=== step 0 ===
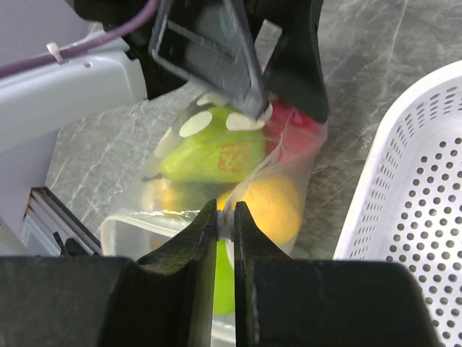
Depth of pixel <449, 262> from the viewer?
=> 0.267m.
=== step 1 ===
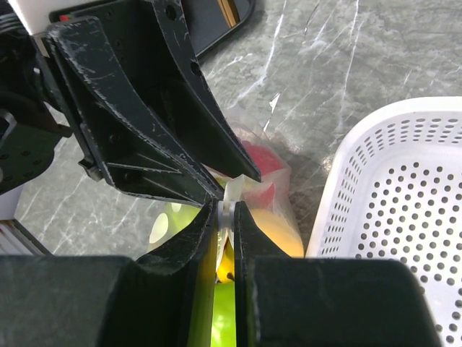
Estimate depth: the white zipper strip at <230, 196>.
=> 0.157m.
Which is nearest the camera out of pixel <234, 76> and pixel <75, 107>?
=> Pixel <75, 107>.
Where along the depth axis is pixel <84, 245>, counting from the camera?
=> 0.528m.
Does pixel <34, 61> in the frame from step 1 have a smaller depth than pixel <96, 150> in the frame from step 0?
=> Yes.
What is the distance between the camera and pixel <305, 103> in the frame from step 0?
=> 0.240m.
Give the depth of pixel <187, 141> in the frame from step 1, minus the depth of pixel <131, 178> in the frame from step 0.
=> -0.312m.
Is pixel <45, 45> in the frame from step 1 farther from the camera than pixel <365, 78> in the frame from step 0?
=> No.
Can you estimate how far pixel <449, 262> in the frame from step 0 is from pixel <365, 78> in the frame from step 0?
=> 0.204m.
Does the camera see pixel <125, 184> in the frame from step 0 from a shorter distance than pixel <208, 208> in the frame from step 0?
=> No.
